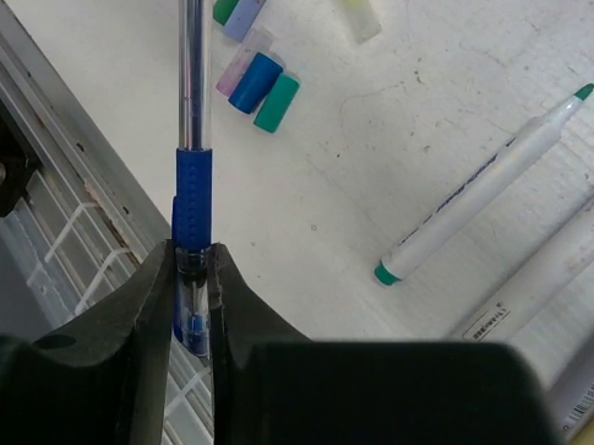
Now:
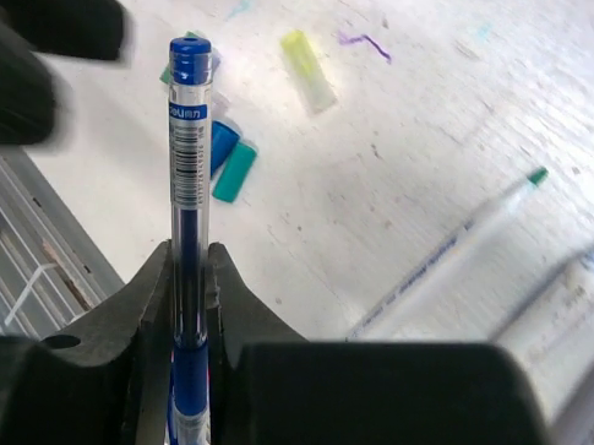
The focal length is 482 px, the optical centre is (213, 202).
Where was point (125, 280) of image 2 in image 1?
[164, 213]
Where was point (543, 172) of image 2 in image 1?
[590, 88]
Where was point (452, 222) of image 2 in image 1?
[492, 143]
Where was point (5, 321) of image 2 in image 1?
[45, 258]
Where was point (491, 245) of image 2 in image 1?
[532, 164]
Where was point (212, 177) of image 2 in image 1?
[253, 109]
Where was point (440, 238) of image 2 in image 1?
[479, 159]
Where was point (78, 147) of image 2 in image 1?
[125, 87]
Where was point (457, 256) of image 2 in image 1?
[496, 173]
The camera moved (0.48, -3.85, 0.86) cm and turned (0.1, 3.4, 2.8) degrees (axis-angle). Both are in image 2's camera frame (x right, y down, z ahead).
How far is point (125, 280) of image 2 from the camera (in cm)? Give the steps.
In image 1: (164, 213)
Lens distortion: small
With the camera's turn undone = (164, 213) rotated by (-0.1, -3.4, -2.8) degrees = (136, 217)
Disparity in y = 217 − 280 = -63 px
Pixels from centre = 217 − 202 = 15 px
Depth = (focal length × move down − pixels from centre × move ahead) ÷ disparity = (482 × (-3.85) − 15 × 0.86) ÷ (-63) = (-1855.7 − 12.9) ÷ (-63) = -1868.6 ÷ (-63) = 29.7 cm
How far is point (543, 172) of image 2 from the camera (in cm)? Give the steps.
In image 1: (590, 88)
Lens distortion: too large to triangulate
Estimated depth ≈ 18.0 cm
